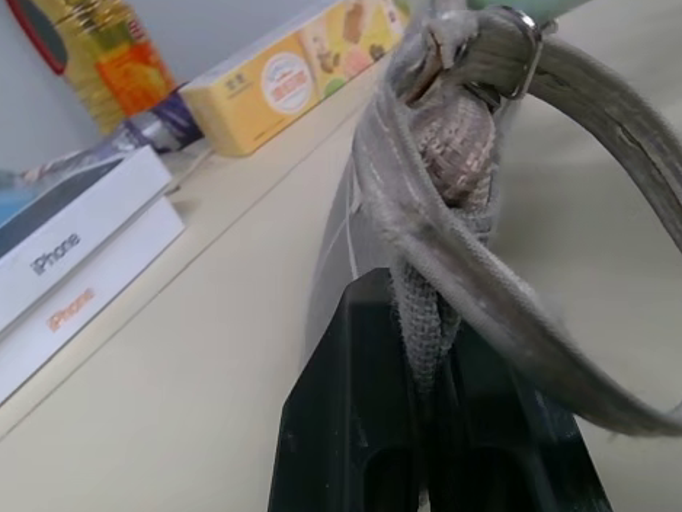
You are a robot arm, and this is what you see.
Let me know the depth of the point at (x=224, y=207).
=> 37.1 cm.
Which is farther out, the point at (x=674, y=195) or the point at (x=345, y=15)?
=> The point at (x=345, y=15).
Which of the point at (x=237, y=170) and the point at (x=301, y=189) is at the greater distance from the camera?
=> The point at (x=237, y=170).
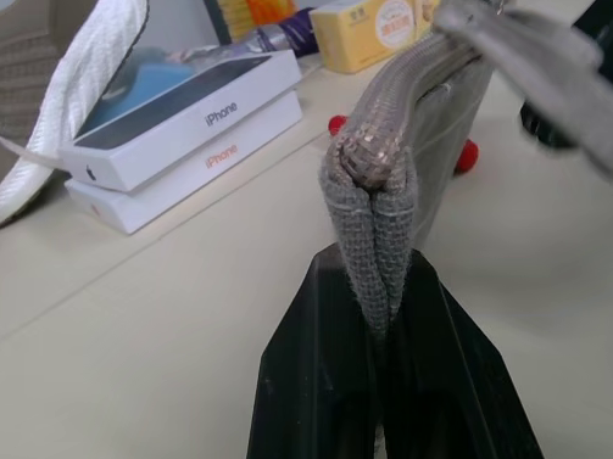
Let me know the depth of the point at (x=81, y=172).
=> 35.3 cm.
Which is farther out, the point at (x=345, y=343) or the point at (x=287, y=107)?
=> The point at (x=287, y=107).
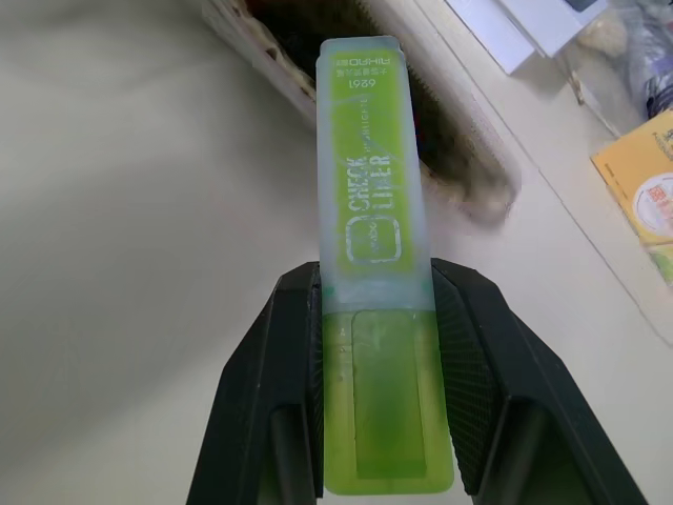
Let me know the depth of the point at (x=327, y=257).
=> 8.9 cm.
Which is farther out, the point at (x=591, y=214) or the point at (x=428, y=468)?
=> The point at (x=591, y=214).
